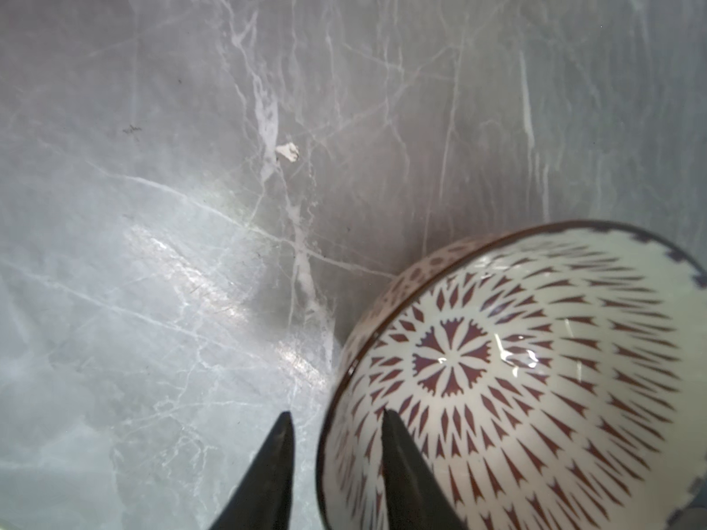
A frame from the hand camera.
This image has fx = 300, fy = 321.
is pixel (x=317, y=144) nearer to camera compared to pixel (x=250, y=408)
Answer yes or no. yes
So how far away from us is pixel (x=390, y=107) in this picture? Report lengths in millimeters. around 108 millimeters
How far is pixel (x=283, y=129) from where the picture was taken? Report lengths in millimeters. around 104 millimeters
